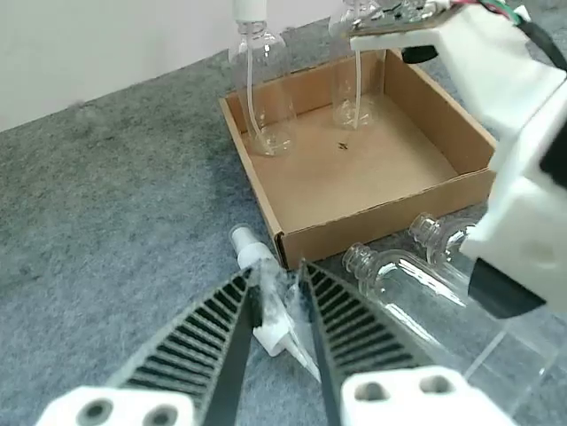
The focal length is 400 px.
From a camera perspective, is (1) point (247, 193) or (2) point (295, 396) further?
(1) point (247, 193)

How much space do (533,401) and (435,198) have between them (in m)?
0.116

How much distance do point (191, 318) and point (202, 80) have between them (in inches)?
13.97

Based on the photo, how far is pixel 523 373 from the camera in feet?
0.681

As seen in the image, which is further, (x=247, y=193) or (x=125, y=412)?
(x=247, y=193)

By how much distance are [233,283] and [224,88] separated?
31.8 cm

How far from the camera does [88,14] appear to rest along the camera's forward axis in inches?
14.45

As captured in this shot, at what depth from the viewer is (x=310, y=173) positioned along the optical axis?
0.311 m

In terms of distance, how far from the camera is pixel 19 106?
1.299ft

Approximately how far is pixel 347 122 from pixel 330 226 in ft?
0.456

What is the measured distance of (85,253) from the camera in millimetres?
294

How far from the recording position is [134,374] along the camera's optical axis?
8.5 centimetres

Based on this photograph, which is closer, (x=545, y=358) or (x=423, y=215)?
(x=545, y=358)

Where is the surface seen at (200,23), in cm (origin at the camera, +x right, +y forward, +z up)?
(-8.4, 41.3, 19.4)

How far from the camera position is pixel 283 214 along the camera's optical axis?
0.290 m

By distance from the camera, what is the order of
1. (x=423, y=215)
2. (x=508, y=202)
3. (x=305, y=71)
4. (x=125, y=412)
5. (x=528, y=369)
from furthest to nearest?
(x=305, y=71) → (x=423, y=215) → (x=528, y=369) → (x=508, y=202) → (x=125, y=412)

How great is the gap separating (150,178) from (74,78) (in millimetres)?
157

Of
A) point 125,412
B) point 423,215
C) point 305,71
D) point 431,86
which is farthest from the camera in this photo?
point 305,71

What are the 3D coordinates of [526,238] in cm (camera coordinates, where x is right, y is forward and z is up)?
(6.0, 9.9, -0.6)

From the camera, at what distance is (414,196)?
0.767 feet

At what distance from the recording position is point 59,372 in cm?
24.0

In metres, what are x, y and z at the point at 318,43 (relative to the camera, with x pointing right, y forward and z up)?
(0.038, 0.430, 0.181)

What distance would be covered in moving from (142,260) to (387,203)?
0.566ft
